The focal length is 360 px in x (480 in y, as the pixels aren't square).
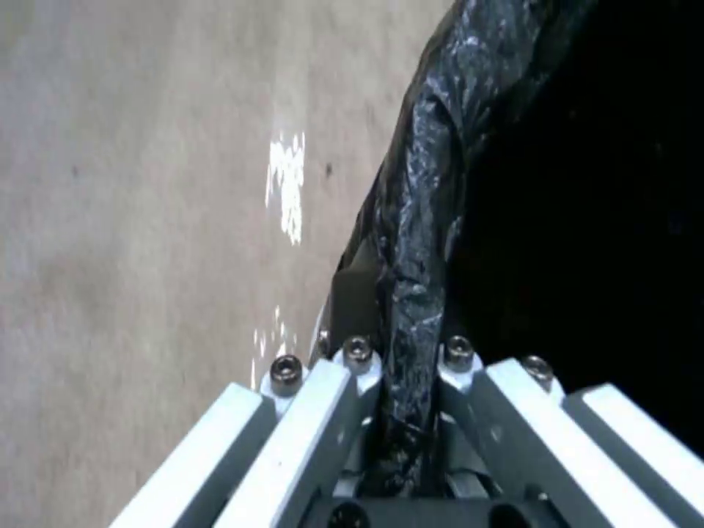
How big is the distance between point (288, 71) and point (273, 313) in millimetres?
262

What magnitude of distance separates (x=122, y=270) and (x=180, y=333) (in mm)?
80

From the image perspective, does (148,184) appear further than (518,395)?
Yes

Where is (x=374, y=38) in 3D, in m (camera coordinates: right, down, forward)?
(0.034, -0.255, 0.541)

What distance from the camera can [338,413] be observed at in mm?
78

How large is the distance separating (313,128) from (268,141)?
6.0cm

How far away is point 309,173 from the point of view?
1.461 ft

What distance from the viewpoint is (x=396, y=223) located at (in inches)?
3.97

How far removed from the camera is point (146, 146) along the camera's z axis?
1.370ft

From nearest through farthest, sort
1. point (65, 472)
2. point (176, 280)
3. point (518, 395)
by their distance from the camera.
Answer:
point (518, 395) < point (65, 472) < point (176, 280)

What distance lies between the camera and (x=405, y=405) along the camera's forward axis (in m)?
0.090

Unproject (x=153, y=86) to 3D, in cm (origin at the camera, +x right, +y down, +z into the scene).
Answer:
(-24.9, -16.7, 44.8)

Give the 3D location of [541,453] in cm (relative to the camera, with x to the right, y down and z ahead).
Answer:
(3.5, 2.6, 6.6)

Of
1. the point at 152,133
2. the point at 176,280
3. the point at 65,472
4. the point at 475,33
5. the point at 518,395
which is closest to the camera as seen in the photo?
the point at 518,395

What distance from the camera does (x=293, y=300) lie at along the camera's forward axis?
0.389m

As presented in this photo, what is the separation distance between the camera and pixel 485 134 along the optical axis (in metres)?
0.113

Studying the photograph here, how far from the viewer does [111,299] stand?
0.355 meters

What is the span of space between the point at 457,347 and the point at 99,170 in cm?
44.3

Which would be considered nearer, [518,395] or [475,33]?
[518,395]

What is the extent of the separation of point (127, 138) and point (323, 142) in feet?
0.752

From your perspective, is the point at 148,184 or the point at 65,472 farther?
the point at 148,184

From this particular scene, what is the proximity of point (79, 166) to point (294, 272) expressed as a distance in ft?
0.830

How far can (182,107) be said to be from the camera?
445 millimetres
